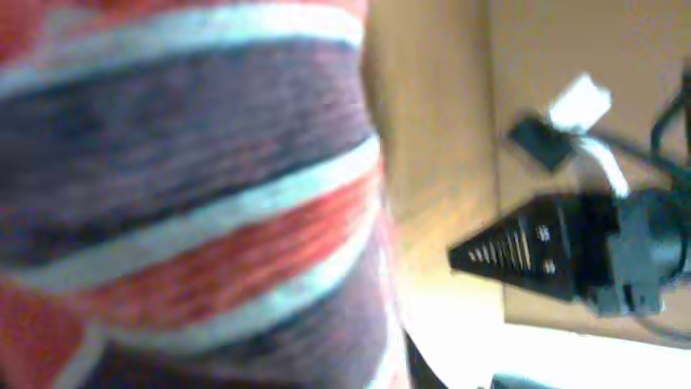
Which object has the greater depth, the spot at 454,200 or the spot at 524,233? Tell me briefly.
The spot at 454,200 is further away.

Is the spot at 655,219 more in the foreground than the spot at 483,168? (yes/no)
yes

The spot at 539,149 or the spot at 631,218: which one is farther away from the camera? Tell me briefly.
The spot at 539,149 is the more distant one.

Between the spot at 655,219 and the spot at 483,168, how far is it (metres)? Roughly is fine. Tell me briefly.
Roughly 0.40 meters.

